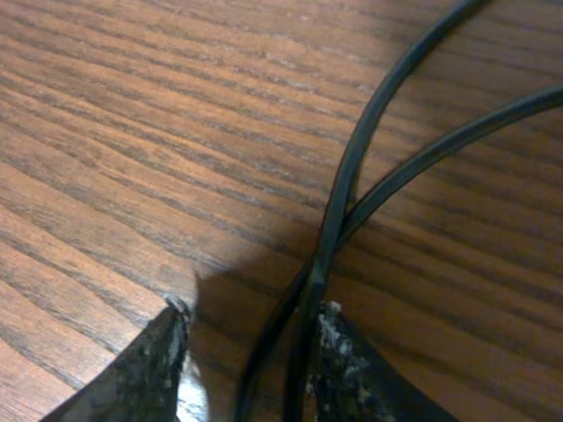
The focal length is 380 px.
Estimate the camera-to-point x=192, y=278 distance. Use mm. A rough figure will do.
107 millimeters
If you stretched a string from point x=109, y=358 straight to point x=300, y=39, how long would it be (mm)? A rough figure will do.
109 millimeters
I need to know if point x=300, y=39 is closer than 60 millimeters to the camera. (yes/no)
No
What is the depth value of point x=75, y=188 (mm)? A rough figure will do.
114 millimeters
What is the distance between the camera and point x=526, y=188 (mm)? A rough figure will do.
103 millimeters
